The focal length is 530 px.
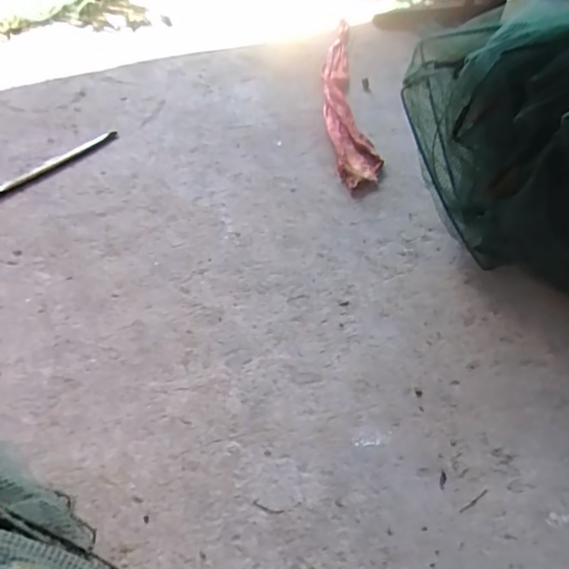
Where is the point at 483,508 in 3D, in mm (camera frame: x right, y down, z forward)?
(205, 231, 545)

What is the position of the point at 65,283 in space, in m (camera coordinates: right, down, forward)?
(-0.298, -0.002, 0.719)

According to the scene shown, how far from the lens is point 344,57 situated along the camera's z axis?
1215 millimetres

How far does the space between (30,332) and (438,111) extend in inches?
25.45

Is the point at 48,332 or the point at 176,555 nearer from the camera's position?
the point at 176,555

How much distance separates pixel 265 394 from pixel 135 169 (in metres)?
0.49

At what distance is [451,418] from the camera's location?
0.61 m

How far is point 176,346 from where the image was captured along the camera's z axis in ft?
2.16

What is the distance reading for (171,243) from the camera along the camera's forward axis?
30.48 inches

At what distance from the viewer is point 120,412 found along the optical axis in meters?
0.59

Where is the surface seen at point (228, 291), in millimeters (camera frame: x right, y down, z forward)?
(-77, 9, 719)

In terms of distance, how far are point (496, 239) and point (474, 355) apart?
18.8 centimetres

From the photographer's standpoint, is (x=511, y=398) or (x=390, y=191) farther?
(x=390, y=191)

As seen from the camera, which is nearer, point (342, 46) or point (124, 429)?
point (124, 429)

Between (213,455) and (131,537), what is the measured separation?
111 millimetres

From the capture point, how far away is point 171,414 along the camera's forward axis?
0.59m

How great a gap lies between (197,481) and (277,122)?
688 mm

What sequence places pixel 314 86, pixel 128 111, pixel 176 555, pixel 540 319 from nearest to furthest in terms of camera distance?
pixel 176 555 < pixel 540 319 < pixel 128 111 < pixel 314 86

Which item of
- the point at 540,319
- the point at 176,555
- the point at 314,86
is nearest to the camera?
the point at 176,555

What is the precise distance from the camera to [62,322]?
67.3 centimetres

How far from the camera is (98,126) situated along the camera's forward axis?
3.145ft

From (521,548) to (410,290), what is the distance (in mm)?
346

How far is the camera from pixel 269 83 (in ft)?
3.76
